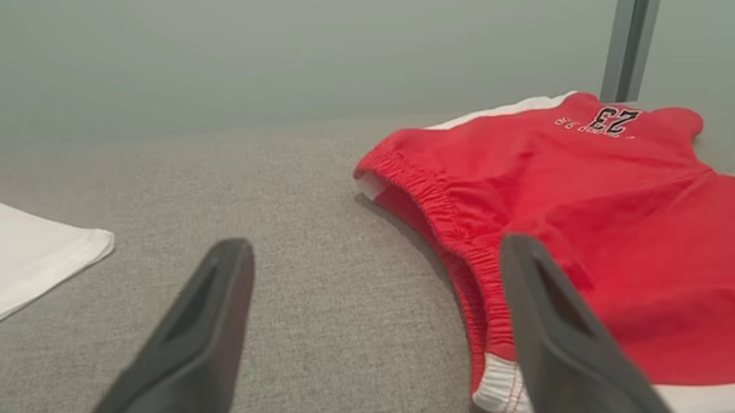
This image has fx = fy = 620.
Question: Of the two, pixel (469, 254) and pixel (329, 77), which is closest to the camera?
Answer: Pixel (469, 254)

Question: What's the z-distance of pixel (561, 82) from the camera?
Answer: Approx. 87.5 cm

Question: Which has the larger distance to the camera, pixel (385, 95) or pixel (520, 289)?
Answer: Pixel (385, 95)

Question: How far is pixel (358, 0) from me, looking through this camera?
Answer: Approx. 77.4 cm

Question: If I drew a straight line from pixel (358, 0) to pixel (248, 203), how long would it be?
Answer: Approx. 46.3 cm

